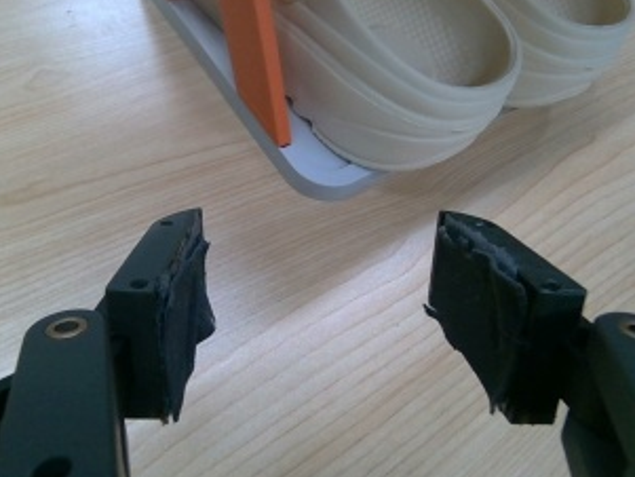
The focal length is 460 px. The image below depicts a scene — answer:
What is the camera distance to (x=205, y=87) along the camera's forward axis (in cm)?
23.0

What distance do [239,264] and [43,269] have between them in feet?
0.251

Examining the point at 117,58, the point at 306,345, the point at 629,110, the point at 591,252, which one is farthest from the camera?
the point at 629,110

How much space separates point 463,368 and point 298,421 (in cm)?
7.4

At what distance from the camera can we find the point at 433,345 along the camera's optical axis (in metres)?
0.198

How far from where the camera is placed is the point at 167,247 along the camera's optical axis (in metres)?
0.083

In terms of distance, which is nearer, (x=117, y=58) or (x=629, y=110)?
(x=117, y=58)

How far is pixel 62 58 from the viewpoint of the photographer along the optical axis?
215 mm

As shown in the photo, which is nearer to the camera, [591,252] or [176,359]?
[176,359]

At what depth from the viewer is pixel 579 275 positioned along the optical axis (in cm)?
23.7

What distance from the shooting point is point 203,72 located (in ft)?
0.766

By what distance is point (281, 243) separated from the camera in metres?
0.200

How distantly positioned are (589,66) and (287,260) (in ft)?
0.577

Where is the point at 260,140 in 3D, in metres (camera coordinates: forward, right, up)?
(0.218, -0.028, 0.047)

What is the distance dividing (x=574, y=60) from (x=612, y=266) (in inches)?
4.10

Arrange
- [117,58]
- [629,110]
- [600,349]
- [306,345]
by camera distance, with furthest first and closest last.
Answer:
[629,110]
[117,58]
[306,345]
[600,349]

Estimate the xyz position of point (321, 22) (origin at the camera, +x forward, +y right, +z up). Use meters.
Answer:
(0.187, 0.001, 0.088)

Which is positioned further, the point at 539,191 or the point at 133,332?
the point at 539,191

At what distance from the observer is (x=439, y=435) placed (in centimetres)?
18.1

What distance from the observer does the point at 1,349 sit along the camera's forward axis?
0.495 ft

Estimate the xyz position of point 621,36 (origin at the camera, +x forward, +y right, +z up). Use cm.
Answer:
(23.2, 14.4, 9.6)

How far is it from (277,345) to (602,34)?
20.4 cm

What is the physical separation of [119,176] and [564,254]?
218mm
